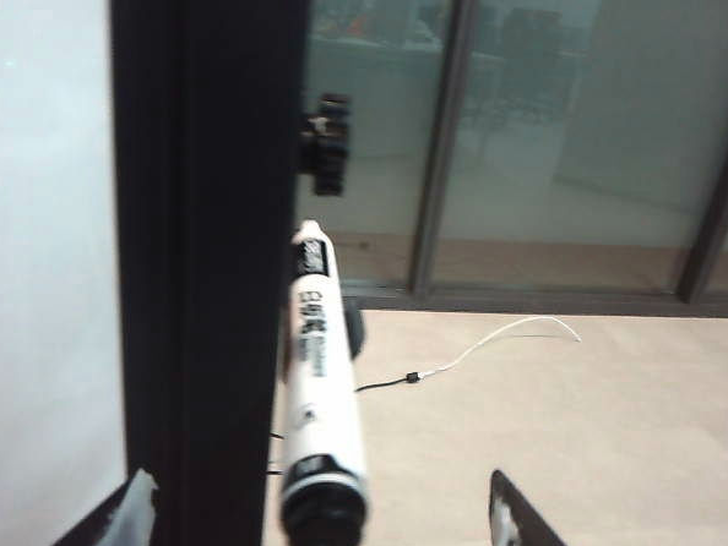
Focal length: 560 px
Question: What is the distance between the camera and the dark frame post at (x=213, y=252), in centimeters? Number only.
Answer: 11.1

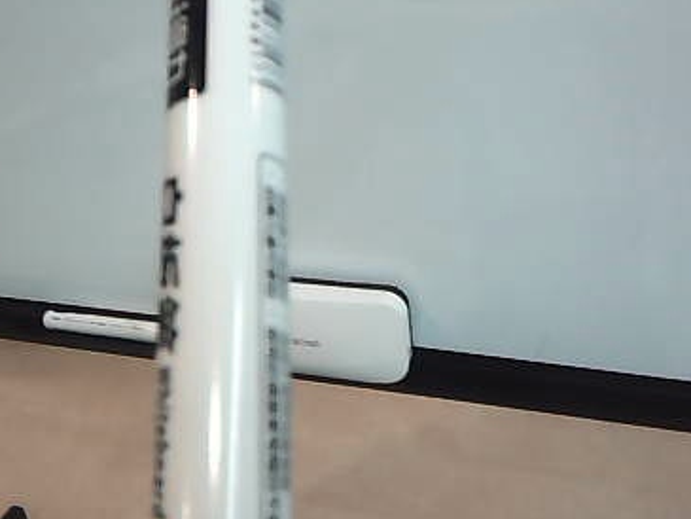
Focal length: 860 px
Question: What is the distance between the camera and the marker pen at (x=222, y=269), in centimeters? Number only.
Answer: 9.5

